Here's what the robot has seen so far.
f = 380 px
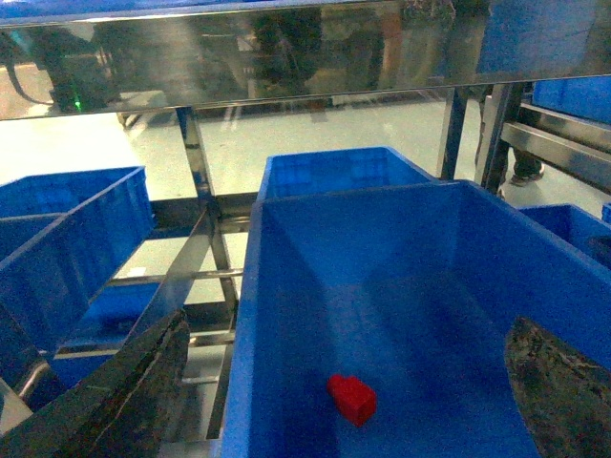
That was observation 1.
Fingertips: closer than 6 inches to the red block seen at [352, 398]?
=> nope
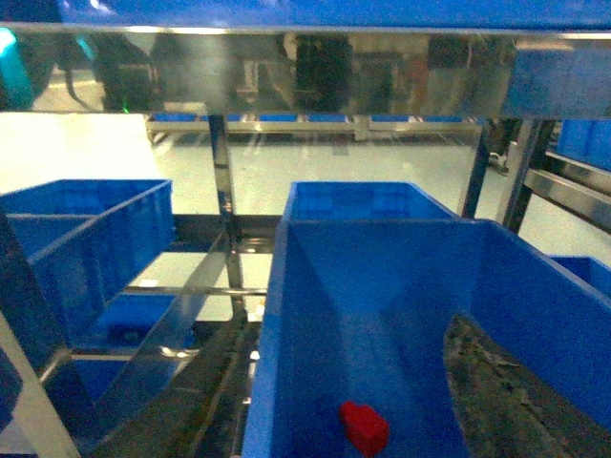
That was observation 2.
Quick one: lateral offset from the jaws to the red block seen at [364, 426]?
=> Probably 1.8 inches right.
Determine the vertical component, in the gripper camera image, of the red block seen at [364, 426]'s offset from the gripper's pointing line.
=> 12.1 inches down.
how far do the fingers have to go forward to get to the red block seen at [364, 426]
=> About 6.8 inches, forward only.
